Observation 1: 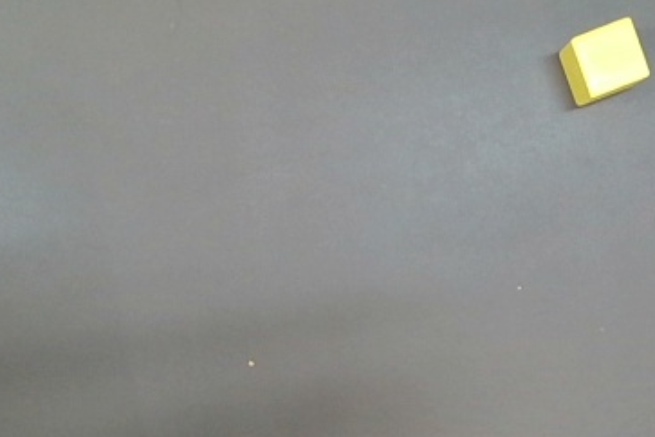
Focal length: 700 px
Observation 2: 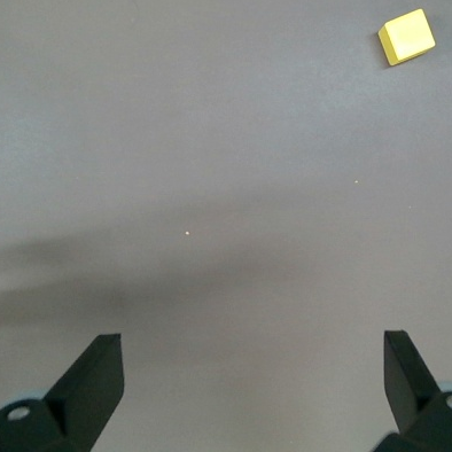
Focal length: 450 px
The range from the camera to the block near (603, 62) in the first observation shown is 54.4 cm.
